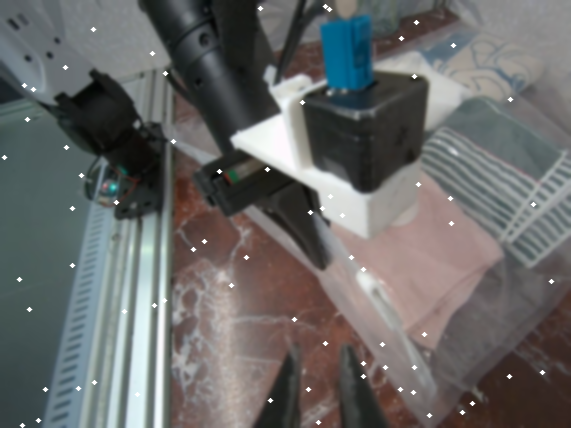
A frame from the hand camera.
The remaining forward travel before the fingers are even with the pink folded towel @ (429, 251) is 16.7 cm.
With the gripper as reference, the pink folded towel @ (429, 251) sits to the right.
